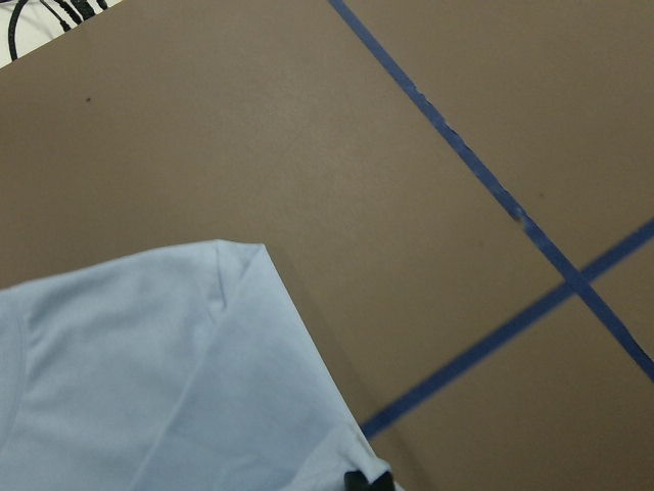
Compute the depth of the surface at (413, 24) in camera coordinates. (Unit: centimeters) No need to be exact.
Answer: 38 centimeters
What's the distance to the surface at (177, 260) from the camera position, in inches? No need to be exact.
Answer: 13 inches
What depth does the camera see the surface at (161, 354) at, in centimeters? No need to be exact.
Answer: 30 centimeters
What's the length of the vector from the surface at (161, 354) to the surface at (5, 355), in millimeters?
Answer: 109 millimeters
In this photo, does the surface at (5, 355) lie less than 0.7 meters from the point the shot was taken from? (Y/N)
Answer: Y
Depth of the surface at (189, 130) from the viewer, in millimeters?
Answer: 365 millimeters
